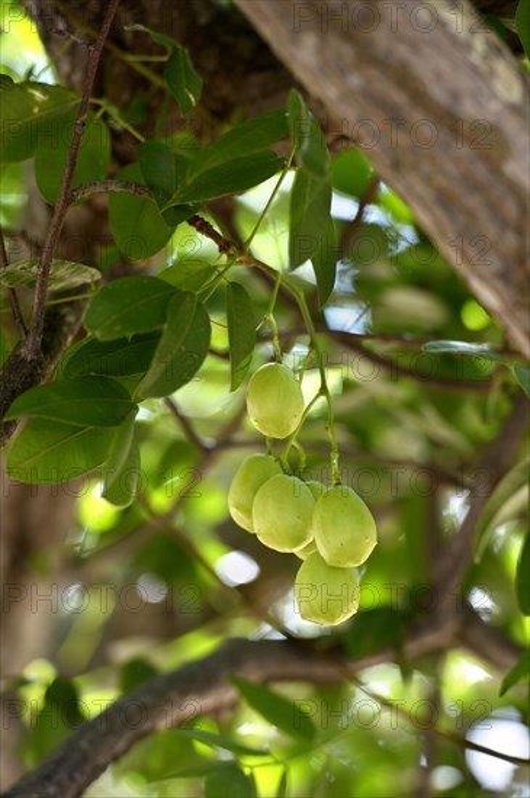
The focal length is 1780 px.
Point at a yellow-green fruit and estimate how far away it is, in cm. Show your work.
Position in the image: (249, 486)
Edges: (235, 523), (263, 454)
Size in the image = sqrt((263 - 235)^2 + (523 - 454)^2) = 74 px
True size ≈ 2.6 cm
Distance = focal length * true size / size in the image = 1780 * 2.6 / 74 = 62.5 cm
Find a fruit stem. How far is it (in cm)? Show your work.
Position in the image: (323, 382)
Edges: (286, 277), (337, 483)
Size in the image = sqrt((337 - 286)^2 + (483 - 277)^2) = 212 px
True size ≈ 7.5 cm
Distance = focal length * true size / size in the image = 1780 * 7.5 / 212 = 63.0 cm
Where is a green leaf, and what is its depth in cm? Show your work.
Position in the image: (227, 177)
Edges: (167, 203), (282, 158)
Size in the image = sqrt((282 - 167)^2 + (203 - 158)^2) = 123 px
True size ≈ 4.1 cm
Distance = focal length * true size / size in the image = 1780 * 4.1 / 123 = 59.3 cm
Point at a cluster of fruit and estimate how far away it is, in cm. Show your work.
Position in the image: (301, 508)
Edges: (251, 377), (344, 618)
Size in the image = sqrt((344 - 251)^2 + (618 - 377)^2) = 258 px
True size ≈ 8.7 cm
Distance = focal length * true size / size in the image = 1780 * 8.7 / 258 = 60.0 cm
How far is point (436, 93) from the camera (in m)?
0.54
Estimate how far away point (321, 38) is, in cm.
54.6
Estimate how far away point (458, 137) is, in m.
0.54
